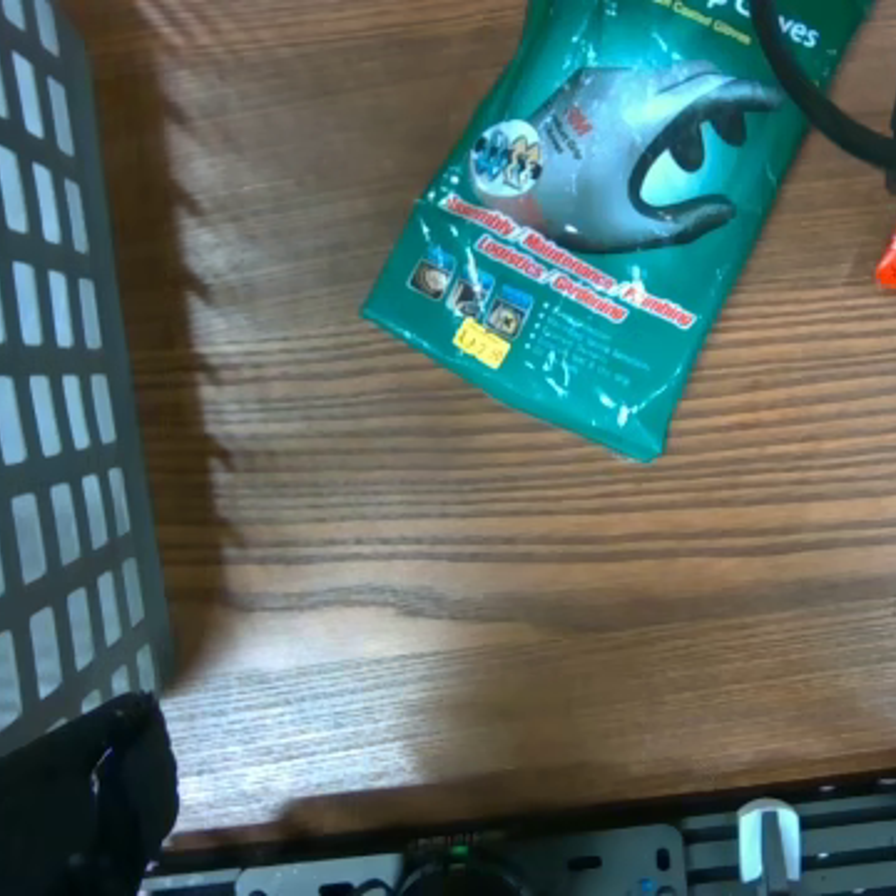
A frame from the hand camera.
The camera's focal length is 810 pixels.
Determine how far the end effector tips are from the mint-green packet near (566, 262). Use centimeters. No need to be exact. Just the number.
26

